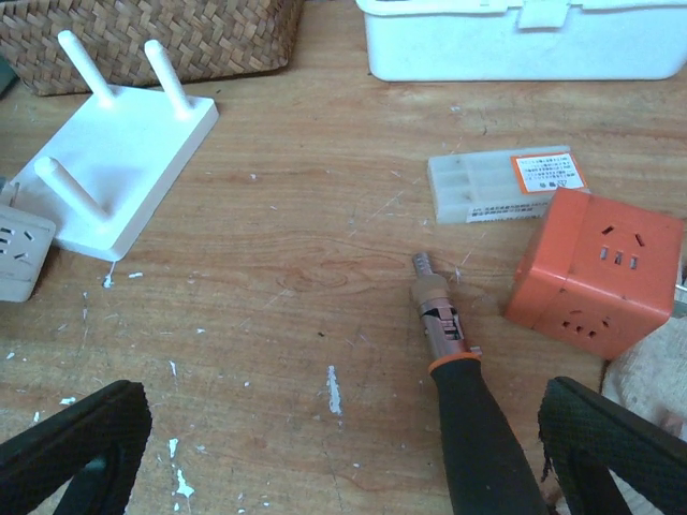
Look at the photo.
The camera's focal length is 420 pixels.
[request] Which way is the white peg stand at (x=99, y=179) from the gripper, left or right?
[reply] Left, no doubt.
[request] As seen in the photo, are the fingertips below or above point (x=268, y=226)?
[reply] The fingertips appear below point (x=268, y=226) in the photo.
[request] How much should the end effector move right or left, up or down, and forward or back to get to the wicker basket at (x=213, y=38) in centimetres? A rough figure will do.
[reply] Head 11 centimeters left, 8 centimeters up and 32 centimeters forward.
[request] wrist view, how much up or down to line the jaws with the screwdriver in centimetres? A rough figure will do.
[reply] Target offset 8 centimeters down.
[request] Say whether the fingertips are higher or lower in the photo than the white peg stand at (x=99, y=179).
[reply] In the photo, the fingertips appear lower than the white peg stand at (x=99, y=179).
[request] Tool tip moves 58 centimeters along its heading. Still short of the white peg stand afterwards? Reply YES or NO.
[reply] NO
